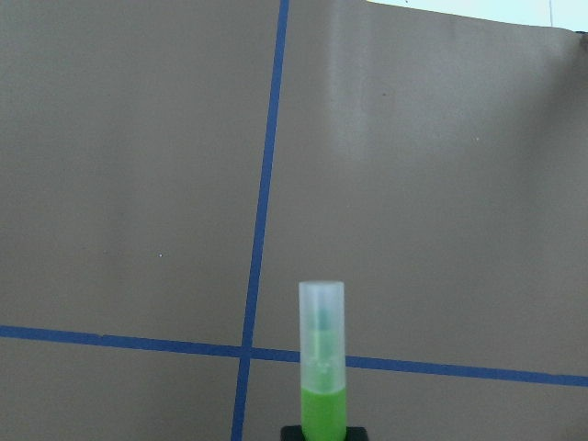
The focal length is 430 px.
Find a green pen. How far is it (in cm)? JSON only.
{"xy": [322, 298], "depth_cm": 16.1}
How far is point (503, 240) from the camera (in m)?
0.451
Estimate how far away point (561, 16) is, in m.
0.644
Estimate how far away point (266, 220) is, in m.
0.430
